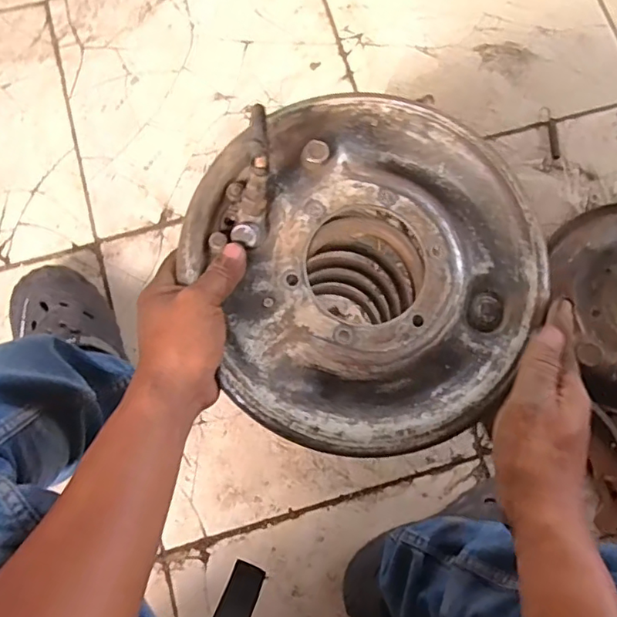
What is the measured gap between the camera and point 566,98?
31.27 inches

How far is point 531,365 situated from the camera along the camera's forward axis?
359 millimetres

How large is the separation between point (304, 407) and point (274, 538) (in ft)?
1.109

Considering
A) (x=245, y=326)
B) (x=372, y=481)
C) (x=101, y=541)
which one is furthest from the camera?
(x=372, y=481)

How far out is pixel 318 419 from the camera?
1.297ft

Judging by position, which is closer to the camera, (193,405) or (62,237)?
(193,405)

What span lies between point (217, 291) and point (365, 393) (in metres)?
0.137

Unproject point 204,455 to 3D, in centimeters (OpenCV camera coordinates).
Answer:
(-12.9, 18.2, 68.7)

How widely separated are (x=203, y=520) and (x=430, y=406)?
1.270 feet

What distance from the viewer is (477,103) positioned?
792mm

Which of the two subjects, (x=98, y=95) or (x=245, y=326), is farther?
(x=98, y=95)

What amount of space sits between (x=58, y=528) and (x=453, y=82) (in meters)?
0.757

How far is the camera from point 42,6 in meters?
0.832

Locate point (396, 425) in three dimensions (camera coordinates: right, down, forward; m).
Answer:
(0.063, 0.084, 0.397)

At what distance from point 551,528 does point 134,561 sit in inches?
9.32

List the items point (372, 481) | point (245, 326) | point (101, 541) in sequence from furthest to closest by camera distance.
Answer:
1. point (372, 481)
2. point (245, 326)
3. point (101, 541)

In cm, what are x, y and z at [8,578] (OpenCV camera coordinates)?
(-15.1, 13.6, 27.8)

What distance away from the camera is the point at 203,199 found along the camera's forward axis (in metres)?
0.412

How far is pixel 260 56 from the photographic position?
813 millimetres

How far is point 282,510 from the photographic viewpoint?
0.677 m

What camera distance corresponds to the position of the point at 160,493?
1.126 feet

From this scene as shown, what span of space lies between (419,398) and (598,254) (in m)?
0.435

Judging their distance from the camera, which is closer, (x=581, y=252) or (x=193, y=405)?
(x=193, y=405)
